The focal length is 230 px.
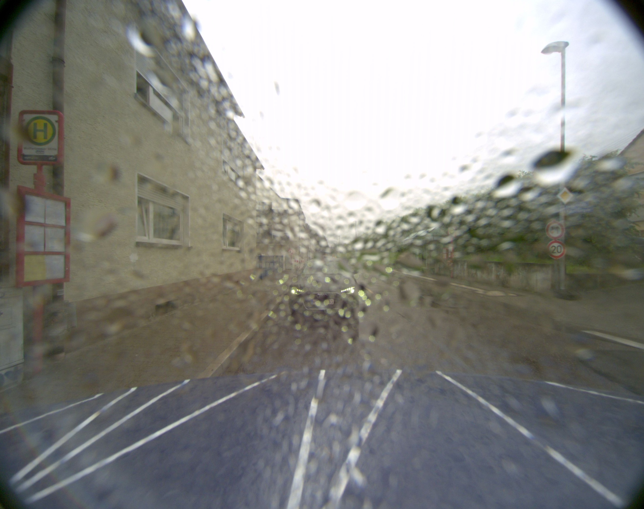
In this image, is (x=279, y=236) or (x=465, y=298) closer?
(x=465, y=298)

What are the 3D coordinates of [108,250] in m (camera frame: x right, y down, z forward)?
(-3.67, -0.11, 3.86)

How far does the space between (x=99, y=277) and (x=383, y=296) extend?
323 inches

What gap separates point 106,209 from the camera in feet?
12.6

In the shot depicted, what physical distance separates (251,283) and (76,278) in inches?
330

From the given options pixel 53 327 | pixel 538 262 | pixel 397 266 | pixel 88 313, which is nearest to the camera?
pixel 53 327

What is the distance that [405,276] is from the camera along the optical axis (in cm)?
1573

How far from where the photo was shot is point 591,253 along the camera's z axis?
8.03 meters

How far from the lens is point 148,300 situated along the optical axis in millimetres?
4738

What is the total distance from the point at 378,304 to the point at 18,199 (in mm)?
7587

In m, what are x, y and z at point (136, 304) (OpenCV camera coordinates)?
(-3.65, 0.93, 4.42)

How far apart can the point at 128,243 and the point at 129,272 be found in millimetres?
537

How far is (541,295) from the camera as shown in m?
7.81

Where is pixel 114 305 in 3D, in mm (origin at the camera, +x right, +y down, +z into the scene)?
(-3650, 841, 3946)

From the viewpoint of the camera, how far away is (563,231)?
8.95 m

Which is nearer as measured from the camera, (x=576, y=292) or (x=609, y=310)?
(x=609, y=310)

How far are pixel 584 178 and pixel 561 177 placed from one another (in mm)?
649

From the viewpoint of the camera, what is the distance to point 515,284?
29.1 feet

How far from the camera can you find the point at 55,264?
9.02 ft

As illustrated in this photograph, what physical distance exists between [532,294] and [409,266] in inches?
529

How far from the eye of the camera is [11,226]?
267 cm

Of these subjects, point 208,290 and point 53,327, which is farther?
point 208,290

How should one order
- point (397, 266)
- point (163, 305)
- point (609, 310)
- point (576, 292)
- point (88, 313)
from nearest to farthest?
1. point (88, 313)
2. point (163, 305)
3. point (609, 310)
4. point (576, 292)
5. point (397, 266)
